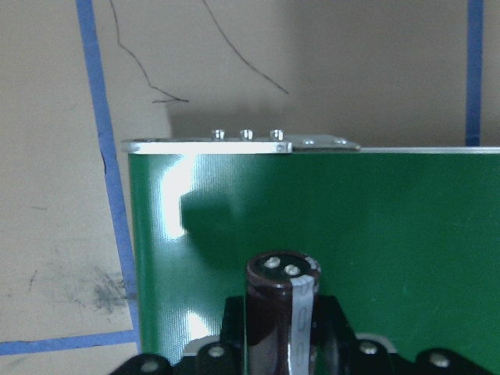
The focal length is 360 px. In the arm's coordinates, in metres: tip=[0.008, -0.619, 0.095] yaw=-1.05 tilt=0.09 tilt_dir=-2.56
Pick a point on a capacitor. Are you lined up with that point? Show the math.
Capacitor: at (283, 312)
Spot straight below the gripper: (280, 318)
Error right in the picture ≈ 0.000 m
Error up in the picture ≈ 0.015 m
Picture right, in the arm's axes = (cos(yaw), sin(yaw)) = (cos(-1.05), sin(-1.05)) = (0.498, -0.867)
Picture up, in the arm's axes = (-sin(yaw), cos(yaw)) = (0.867, 0.498)
Move = error right · picture right + error up · picture up = 0.000 · (0.498, -0.867) + 0.015 · (0.867, 0.498) = (0.013, 0.007) m
Goal = tip + move = (0.008, -0.619) + (0.013, 0.007) = (0.021, -0.612) m
Distance to move = √(0.013² + 0.007²) = 0.015 m
Lined up (within 0.02 m)? 0.015 < 0.02, so yes
